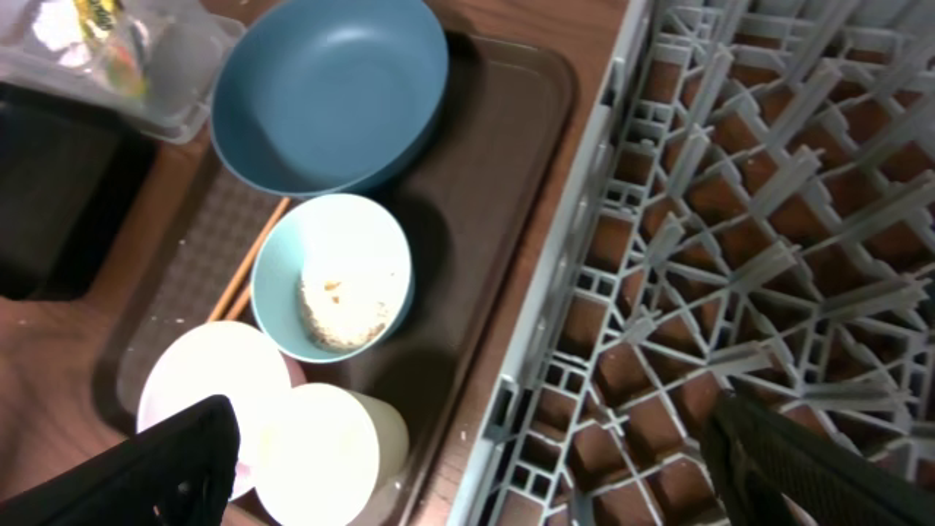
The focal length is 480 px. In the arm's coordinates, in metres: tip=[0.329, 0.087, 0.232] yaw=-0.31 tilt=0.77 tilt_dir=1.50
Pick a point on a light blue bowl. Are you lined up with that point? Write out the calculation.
Light blue bowl: pixel (339, 231)
Going straight down, the gripper lands at: (542, 420)
Offset right in the image ~ -0.144 m
Offset up in the image ~ 0.135 m
Image right, in the arm's axes = (cos(yaw), sin(yaw)) = (cos(-0.31), sin(-0.31)) = (0.952, -0.305)
Image up, in the arm's axes = (-sin(yaw), cos(yaw)) = (0.305, 0.952)
Move = offset right * image right + offset up * image up = -0.144 * (0.952, -0.305) + 0.135 * (0.305, 0.952) = (-0.096, 0.172) m
Goal = tip + move = (0.329, 0.087) + (-0.096, 0.172) = (0.233, 0.259) m
Length of the move = sqrt((-0.096)**2 + 0.172**2) = 0.197 m
Lined up (within 0.02 m)? 0.197 >= 0.02, so no
